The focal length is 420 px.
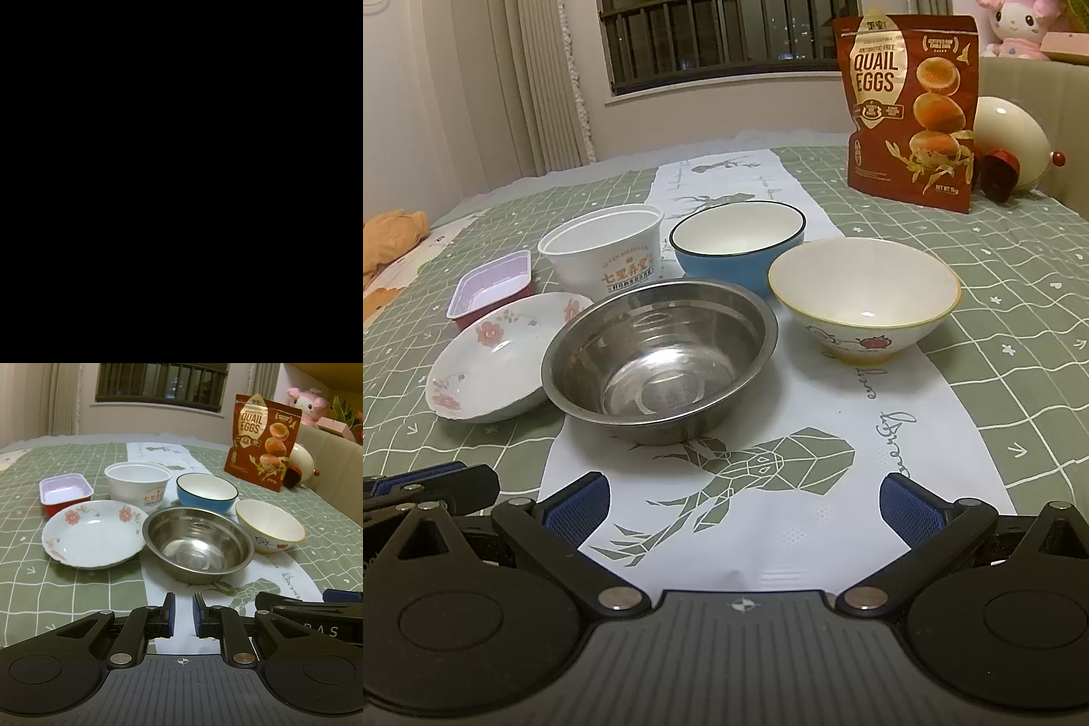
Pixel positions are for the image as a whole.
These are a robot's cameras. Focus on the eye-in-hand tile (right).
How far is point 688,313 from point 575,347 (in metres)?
0.101

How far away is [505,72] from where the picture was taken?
169.9cm

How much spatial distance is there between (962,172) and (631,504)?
27.00 inches

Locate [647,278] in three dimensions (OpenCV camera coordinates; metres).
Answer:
(-0.086, -0.093, 0.447)

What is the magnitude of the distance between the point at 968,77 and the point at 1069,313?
43.4 cm

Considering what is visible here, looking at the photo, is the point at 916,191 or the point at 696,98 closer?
the point at 916,191

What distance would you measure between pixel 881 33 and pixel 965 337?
60.6cm

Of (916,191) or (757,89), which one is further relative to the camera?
(757,89)

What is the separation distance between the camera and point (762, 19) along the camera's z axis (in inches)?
67.70

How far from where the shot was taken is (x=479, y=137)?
5.304 ft

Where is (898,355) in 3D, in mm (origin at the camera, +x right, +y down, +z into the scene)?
(139, -7, 319)

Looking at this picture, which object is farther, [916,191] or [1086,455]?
[916,191]

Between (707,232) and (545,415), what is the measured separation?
273mm

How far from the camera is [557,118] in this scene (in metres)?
1.927

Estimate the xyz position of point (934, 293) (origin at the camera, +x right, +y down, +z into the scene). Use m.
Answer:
(0.169, -0.058, 0.306)

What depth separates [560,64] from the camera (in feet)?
5.732

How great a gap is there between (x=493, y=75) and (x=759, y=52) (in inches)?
58.67

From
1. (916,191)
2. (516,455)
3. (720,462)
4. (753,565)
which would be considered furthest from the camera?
(916,191)

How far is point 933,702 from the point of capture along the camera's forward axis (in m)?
0.032

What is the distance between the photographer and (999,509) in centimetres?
19.6

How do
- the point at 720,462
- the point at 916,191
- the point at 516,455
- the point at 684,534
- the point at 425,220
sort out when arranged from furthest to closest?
1. the point at 425,220
2. the point at 916,191
3. the point at 516,455
4. the point at 720,462
5. the point at 684,534

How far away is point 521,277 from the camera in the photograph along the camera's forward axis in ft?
1.851

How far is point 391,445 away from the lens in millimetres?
311
